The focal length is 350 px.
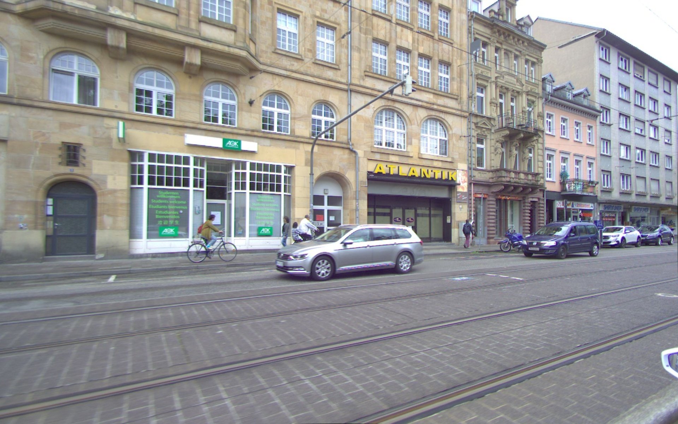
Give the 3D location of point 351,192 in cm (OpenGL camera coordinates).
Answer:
(52, 112, -1867)

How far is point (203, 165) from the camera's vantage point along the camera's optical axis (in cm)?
1515

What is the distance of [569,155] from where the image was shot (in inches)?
1189

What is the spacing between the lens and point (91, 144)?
508 inches

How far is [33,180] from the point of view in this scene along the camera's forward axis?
12.1m

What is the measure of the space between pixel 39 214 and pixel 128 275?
5564mm

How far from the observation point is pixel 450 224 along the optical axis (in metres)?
22.8

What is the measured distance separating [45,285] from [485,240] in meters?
23.5

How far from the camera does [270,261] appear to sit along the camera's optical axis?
1346 centimetres

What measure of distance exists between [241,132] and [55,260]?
8.29m

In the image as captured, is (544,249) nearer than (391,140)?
Yes

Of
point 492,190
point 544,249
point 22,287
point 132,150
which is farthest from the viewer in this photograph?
point 492,190

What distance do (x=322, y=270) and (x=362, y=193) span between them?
10382 millimetres

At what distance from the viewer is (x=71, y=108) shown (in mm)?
12599

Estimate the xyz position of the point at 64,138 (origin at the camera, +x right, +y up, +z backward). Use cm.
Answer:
(-997, 263, -1250)

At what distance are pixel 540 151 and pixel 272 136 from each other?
22.4m

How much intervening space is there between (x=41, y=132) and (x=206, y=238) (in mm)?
6650

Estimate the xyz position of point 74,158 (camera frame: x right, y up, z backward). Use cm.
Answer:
(-981, 200, -1279)

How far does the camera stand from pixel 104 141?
13127 millimetres

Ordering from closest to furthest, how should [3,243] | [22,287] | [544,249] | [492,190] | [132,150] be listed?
[22,287], [3,243], [132,150], [544,249], [492,190]

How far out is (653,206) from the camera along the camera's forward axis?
39.4m

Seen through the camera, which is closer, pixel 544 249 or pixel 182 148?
pixel 182 148

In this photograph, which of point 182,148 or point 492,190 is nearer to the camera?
point 182,148
